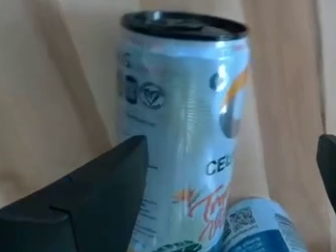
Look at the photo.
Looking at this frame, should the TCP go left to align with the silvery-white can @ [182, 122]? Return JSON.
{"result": true}
